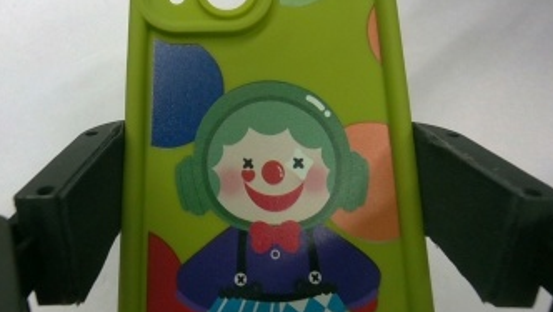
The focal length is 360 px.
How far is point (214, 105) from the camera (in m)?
0.09
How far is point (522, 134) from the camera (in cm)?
17.4
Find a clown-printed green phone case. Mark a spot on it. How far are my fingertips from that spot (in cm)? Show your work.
Where the fingertips would meet: pixel (269, 137), depth ≈ 11.2 cm
Clown-printed green phone case: pixel (274, 229), depth ≈ 8.1 cm
Ahead = object depth - fingertip depth = 8.1 - 11.2 = -3.1 cm
Right of the fingertips ≈ -0.2 cm
Down from the fingertips ≈ 1.9 cm
Distance = √(ahead² + right² + down²) = √((-3.1)² + (-0.2)² + 1.9²) = 3.6 cm
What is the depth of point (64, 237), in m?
0.06
